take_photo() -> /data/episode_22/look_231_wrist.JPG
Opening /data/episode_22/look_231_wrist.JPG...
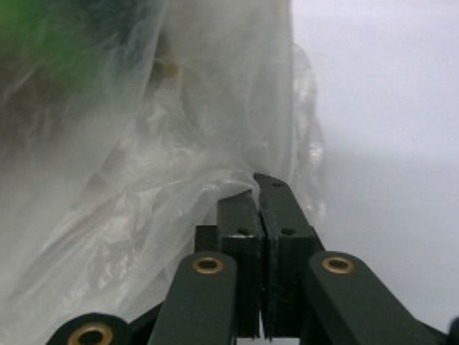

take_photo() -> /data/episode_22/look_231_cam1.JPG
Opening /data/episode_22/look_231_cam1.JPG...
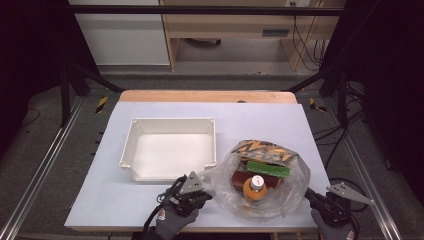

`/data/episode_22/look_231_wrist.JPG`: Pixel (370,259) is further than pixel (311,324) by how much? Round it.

roughly 3 in

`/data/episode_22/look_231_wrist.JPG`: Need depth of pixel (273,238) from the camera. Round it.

roughly 3 in

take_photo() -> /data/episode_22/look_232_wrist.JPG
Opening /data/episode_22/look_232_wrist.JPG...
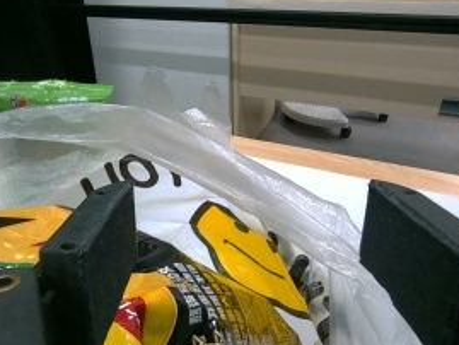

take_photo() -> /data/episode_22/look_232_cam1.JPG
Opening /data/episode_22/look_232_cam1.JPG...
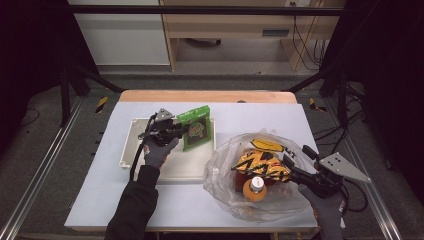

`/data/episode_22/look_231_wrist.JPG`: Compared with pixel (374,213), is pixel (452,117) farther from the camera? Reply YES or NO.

YES

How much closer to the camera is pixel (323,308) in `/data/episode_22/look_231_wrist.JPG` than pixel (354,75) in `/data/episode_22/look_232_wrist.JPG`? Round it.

53 in

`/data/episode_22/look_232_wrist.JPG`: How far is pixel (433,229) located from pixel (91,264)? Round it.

roughly 3 in

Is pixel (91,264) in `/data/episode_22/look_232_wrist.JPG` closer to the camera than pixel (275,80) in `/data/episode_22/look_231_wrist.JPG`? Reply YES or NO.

YES

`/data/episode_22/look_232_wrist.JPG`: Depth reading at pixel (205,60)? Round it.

roughly 62 in

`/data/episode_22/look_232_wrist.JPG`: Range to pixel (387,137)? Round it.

roughly 77 in

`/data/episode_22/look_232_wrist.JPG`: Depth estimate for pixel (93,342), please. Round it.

roughly 3 in

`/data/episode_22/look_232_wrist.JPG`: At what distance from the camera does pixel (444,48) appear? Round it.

roughly 49 in

